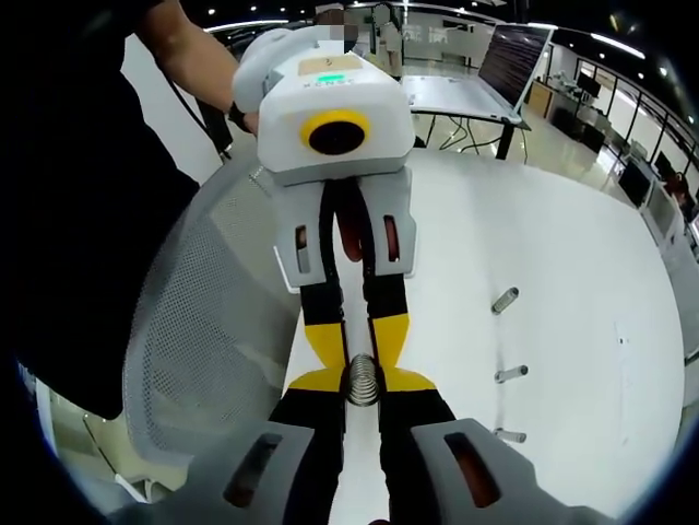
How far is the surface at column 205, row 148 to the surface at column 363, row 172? Approximately 2122 millimetres.
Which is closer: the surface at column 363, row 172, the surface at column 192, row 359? The surface at column 363, row 172.
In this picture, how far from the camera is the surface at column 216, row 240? Approximately 272 millimetres.
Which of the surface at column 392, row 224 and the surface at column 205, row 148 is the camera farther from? The surface at column 205, row 148.
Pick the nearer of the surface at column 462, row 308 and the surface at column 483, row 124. The surface at column 462, row 308.
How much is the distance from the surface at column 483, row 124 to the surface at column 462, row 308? Approximately 2931 millimetres.
